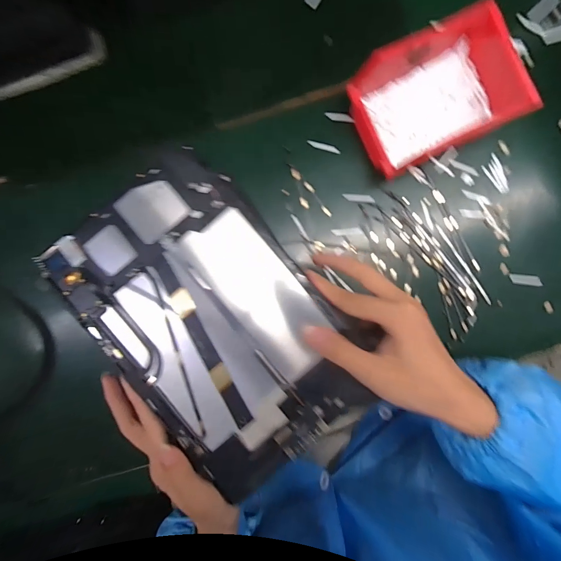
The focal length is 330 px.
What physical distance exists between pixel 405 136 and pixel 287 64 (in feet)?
0.539

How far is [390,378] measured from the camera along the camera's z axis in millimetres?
232

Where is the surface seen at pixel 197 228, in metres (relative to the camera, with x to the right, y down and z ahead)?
(-0.064, -0.040, 0.258)

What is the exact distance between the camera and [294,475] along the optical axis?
0.459 m

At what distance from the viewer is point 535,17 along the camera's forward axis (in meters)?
0.372

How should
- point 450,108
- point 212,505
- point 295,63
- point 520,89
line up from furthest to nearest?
point 295,63 → point 450,108 → point 520,89 → point 212,505

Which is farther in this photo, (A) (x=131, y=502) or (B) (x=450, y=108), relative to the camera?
(A) (x=131, y=502)

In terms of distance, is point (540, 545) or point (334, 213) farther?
point (334, 213)

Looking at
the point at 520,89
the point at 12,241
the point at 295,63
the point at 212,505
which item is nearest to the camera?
the point at 212,505

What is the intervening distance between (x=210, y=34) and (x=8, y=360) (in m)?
0.519

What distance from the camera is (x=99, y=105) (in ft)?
1.701

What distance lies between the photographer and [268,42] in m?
0.380

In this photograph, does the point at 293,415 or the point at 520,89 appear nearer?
the point at 293,415

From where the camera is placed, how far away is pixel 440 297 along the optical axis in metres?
0.380

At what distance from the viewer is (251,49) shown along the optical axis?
377 mm

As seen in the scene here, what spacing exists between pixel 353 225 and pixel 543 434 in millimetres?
249

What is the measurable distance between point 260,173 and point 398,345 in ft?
0.807

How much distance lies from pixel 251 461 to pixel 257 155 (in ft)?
1.002

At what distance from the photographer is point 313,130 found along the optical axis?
388 millimetres

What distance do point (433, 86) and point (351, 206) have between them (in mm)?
147

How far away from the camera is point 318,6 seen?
0.381m

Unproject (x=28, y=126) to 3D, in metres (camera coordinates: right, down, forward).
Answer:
(-0.352, -0.215, 0.465)

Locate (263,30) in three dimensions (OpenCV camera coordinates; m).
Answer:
(-0.019, -0.280, 0.373)
